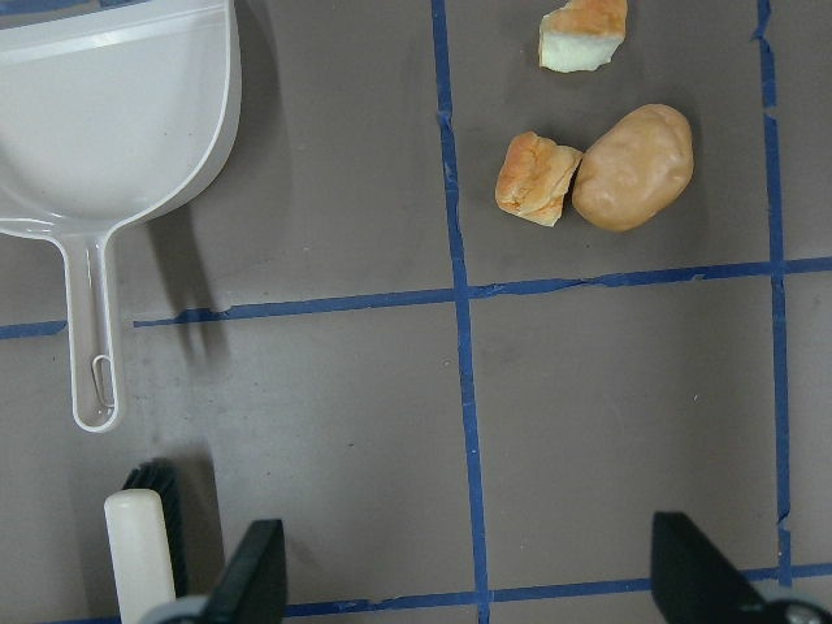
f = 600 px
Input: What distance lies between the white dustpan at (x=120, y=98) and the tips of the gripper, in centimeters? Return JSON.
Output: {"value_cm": 42.4}
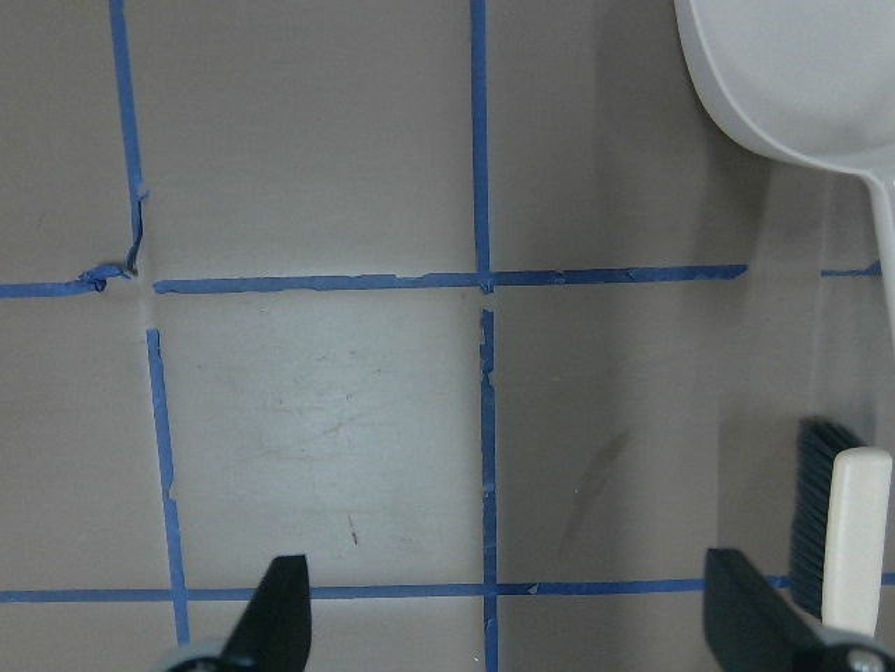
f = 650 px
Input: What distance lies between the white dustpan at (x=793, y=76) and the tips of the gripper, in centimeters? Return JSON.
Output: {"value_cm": 41.9}
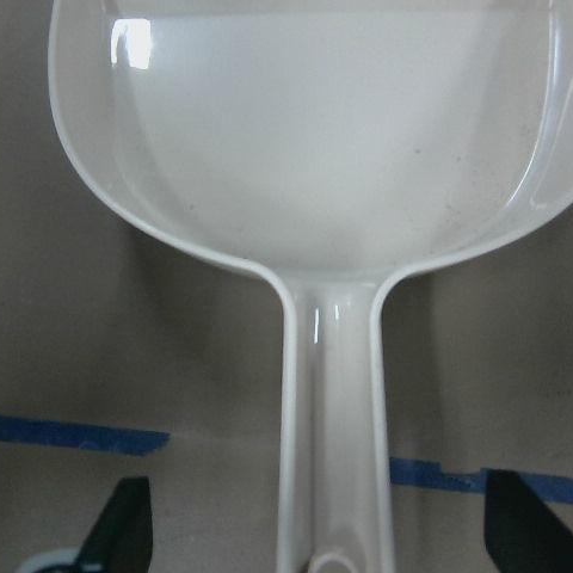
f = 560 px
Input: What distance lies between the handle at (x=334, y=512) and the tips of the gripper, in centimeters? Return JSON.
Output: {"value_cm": 1.3}
